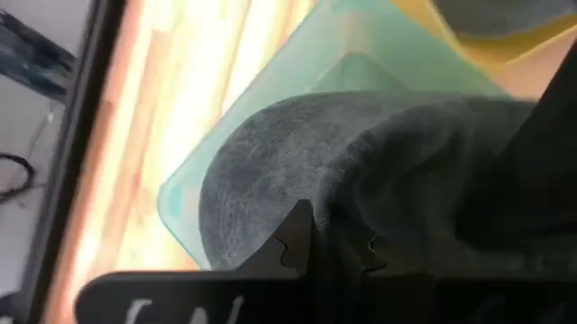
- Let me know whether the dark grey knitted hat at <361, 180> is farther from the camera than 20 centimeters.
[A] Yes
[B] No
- [B]
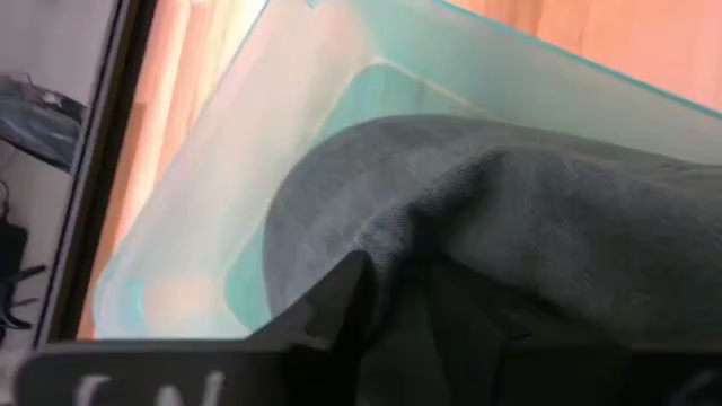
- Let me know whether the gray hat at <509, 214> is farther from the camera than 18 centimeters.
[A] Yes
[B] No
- [B]
